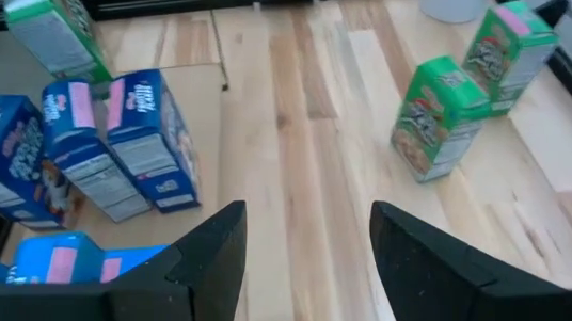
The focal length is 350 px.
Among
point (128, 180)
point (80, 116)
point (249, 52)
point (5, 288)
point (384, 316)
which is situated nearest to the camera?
point (5, 288)

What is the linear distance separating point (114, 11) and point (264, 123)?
40.1cm

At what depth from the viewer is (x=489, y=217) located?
384mm

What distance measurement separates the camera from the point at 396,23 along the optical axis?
59.3cm

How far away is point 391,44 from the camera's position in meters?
0.563

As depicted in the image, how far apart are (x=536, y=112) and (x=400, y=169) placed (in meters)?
0.213

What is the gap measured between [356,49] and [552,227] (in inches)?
13.98

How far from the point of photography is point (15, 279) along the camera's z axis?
0.604ft

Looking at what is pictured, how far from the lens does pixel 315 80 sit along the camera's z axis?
1.711 ft

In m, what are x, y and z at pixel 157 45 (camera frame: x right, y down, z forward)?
(-0.223, -0.199, 0.590)

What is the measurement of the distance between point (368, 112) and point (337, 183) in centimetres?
12.5

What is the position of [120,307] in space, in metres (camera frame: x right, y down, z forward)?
(-0.018, 0.016, 0.037)

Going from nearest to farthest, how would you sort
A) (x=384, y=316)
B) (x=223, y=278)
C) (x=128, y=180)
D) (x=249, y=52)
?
(x=223, y=278) → (x=128, y=180) → (x=384, y=316) → (x=249, y=52)

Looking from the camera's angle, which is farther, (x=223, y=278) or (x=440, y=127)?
(x=440, y=127)

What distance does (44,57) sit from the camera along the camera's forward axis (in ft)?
0.864

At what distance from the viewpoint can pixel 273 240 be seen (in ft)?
1.241

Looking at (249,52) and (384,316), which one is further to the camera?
(249,52)

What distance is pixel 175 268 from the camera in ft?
0.208

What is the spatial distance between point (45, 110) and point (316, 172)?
0.283 meters

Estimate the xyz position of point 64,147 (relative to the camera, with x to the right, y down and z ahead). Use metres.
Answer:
(-0.163, -0.009, 0.249)

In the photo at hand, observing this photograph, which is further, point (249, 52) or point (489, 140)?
point (249, 52)

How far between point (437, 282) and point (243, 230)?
51 millimetres

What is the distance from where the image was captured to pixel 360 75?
523 millimetres
